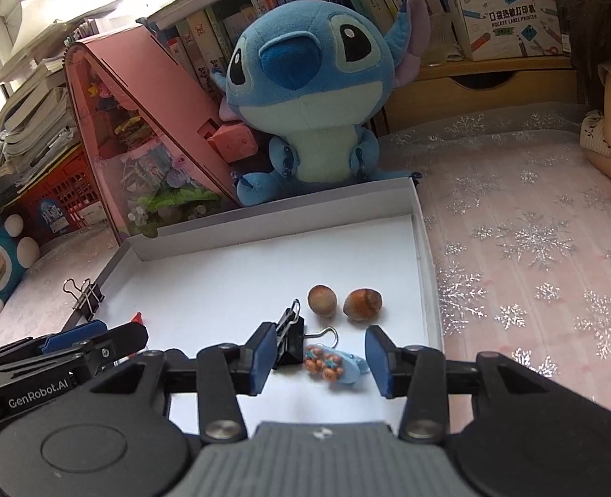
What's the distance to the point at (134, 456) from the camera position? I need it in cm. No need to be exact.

5 centimetres.

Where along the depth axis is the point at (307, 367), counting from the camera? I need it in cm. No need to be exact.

18 centimetres.

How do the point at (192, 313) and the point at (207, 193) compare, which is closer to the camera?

The point at (192, 313).

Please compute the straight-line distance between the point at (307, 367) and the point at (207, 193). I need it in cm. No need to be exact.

21 centimetres.

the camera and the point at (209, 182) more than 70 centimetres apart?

Nope.

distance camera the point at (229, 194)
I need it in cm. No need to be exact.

31 centimetres.

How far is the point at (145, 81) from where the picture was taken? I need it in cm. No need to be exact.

27 centimetres.

